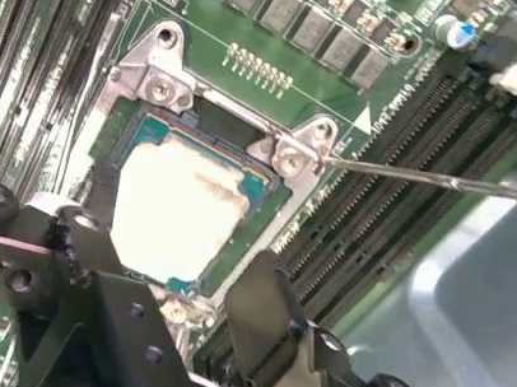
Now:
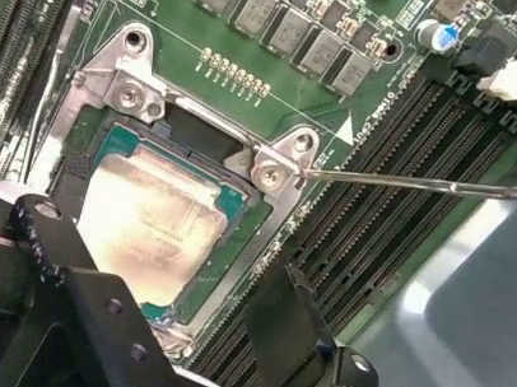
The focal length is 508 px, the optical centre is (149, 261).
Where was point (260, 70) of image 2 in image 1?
[283, 64]
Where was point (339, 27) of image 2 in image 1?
[359, 23]
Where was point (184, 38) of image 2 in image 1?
[212, 35]
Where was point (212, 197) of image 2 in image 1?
[235, 182]
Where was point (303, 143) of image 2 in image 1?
[322, 131]
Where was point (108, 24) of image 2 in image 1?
[142, 22]
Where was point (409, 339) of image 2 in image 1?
[418, 317]
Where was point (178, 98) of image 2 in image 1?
[206, 91]
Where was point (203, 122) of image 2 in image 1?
[228, 113]
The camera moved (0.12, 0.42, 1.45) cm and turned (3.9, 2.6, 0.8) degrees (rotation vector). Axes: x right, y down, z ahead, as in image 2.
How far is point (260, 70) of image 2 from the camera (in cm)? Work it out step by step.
Same point in image 1: (283, 64)
Lens distortion: small
Corrected for the turn = (283, 64) rotated by (-3.9, -2.6, -0.8) degrees = (253, 103)
Disparity in y = 103 - 70 = 33 px
Pixels from centre = 103 - 261 = -158 px
Depth = (focal length × move down - pixels from centre × move ahead) / disparity = (508 × 0.42 - (-158) × 1.45) / 33 = (213.36 - (-229.1)) / 33 = 442.46 / 33 = 13.4 cm
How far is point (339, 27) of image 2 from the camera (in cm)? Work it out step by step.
Same point in image 1: (359, 23)
Lens distortion: small
Corrected for the turn = (359, 23) rotated by (-3.9, -2.6, -0.8) degrees = (324, 65)
Disparity in y = 65 - 27 = 38 px
Pixels from centre = 65 - 261 = -196 px
Depth = (focal length × move down - pixels from centre × move ahead) / disparity = (508 × 0.42 - (-196) × 1.45) / 38 = (213.36 - (-284.2)) / 38 = 497.56 / 38 = 13.1 cm
